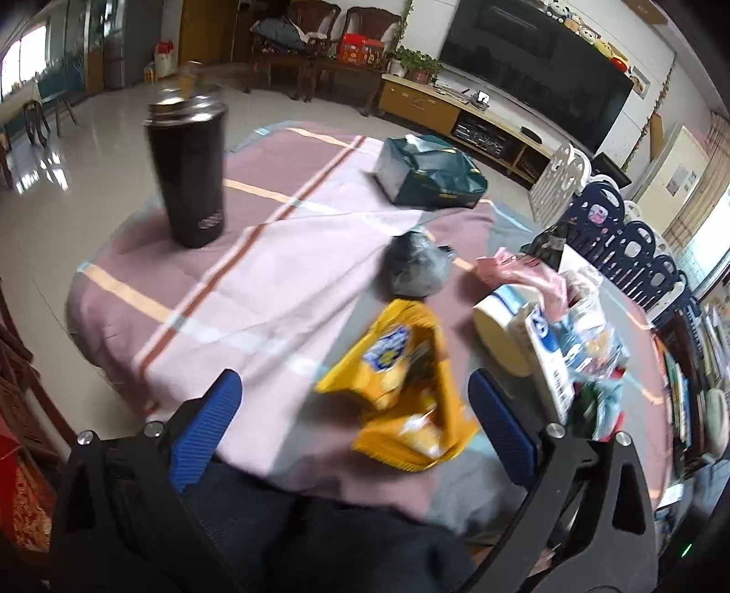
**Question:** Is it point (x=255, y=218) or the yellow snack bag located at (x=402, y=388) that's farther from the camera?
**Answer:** Point (x=255, y=218)

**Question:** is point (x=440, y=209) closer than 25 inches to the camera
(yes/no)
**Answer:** Yes

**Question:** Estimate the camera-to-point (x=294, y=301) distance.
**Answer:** 9.5 inches

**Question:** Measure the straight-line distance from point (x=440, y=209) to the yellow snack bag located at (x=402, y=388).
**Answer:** 11.4 inches

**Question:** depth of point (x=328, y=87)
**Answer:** 83.5 inches

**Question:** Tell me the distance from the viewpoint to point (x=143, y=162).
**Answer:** 49.1 inches

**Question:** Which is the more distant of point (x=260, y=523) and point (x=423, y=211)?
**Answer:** Point (x=423, y=211)

